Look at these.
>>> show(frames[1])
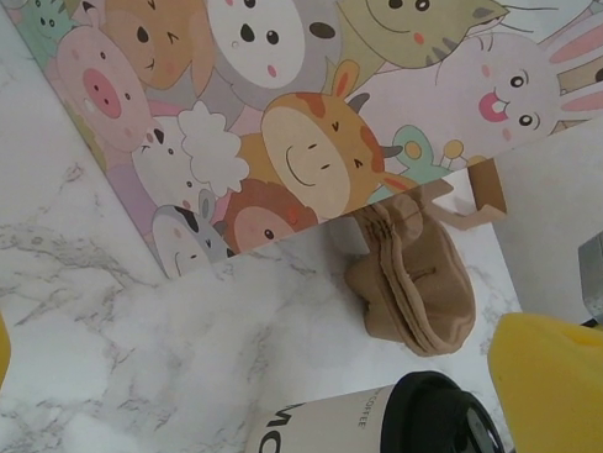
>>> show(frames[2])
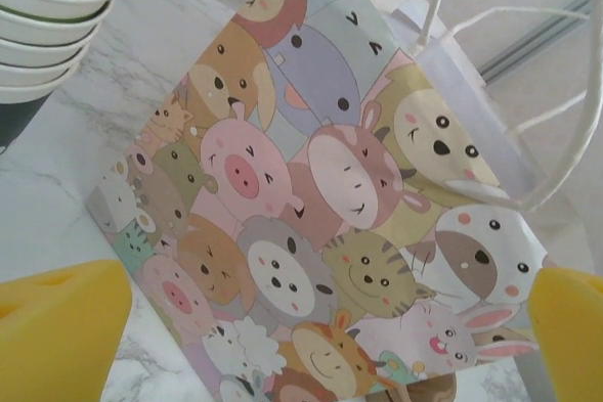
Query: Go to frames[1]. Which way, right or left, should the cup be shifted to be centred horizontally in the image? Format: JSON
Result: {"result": "left"}
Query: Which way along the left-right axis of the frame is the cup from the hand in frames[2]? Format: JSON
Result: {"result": "left"}
